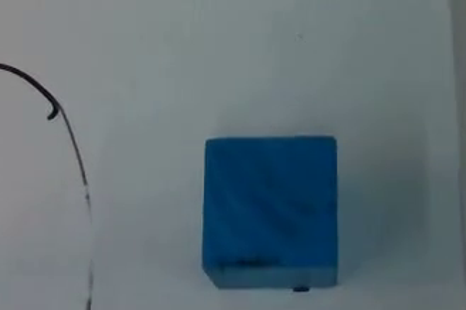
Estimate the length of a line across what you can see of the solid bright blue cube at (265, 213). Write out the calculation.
True span ≈ 4.8 cm
Opposite edges: (204, 213), (336, 213)
Span in pixels = 336 - 204 = 132 px
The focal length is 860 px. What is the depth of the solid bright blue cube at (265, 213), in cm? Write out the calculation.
Depth = focal length · true span / span in pixels = 860 · 4.8 / 132 = 31.3 cm
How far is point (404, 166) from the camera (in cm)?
37.5
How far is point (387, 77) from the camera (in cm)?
38.8
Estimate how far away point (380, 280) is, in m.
0.36
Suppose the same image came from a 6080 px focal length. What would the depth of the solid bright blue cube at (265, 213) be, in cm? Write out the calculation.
Depth = focal length · true span / span in pixels = 6080 · 4.8 / 132 = 221.1 cm
